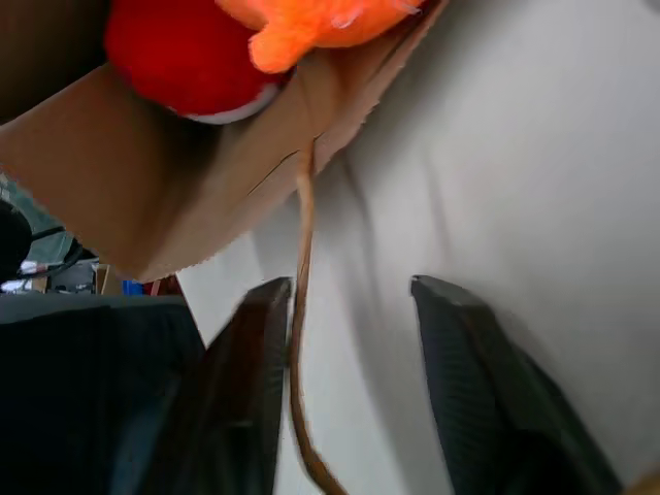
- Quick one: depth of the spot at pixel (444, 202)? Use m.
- It's 0.111 m away.
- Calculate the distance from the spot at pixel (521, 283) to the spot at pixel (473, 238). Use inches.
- 0.7 in
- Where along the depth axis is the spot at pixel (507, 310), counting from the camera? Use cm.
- Close to 9.3 cm.
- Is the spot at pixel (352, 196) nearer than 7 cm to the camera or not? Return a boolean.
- false
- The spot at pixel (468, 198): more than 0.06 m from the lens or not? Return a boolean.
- true
